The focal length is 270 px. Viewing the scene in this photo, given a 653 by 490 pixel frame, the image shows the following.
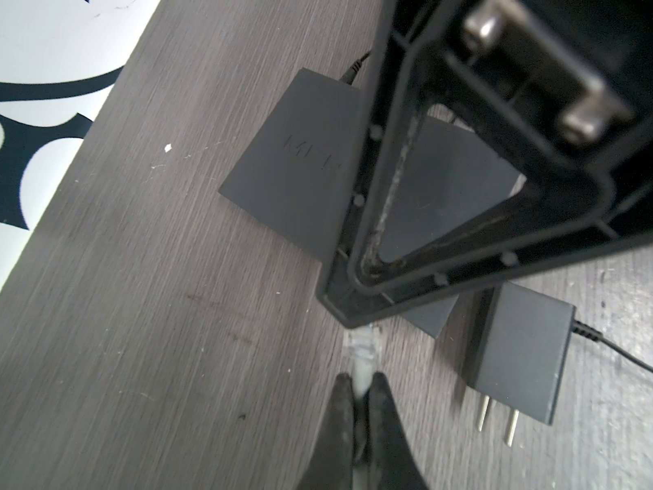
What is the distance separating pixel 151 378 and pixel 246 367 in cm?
7.1

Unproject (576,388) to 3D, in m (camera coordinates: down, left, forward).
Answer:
(0.066, -0.123, 0.122)

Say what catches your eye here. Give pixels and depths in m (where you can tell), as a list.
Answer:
- black power adapter (517,352): 0.113 m
- grey cable (360,372)
- switch (296,170): 0.177 m
- clear plug (362,344)

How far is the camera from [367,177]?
0.07 m

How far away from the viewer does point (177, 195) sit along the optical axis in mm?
239

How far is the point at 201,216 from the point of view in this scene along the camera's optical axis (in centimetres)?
22.6

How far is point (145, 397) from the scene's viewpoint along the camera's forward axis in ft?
0.66

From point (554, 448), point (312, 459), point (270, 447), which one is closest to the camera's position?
point (312, 459)

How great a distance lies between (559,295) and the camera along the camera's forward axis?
13.3cm

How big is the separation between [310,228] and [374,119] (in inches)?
4.24

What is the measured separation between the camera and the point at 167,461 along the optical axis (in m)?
0.18

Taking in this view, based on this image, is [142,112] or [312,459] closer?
[312,459]

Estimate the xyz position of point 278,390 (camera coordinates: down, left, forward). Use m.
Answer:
(0.080, 0.027, 0.171)

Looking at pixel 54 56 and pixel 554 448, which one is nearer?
pixel 554 448

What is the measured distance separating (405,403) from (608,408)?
0.10 metres

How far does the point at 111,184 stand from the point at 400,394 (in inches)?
11.49

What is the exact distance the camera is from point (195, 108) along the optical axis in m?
0.26

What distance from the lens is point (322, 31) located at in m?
0.24
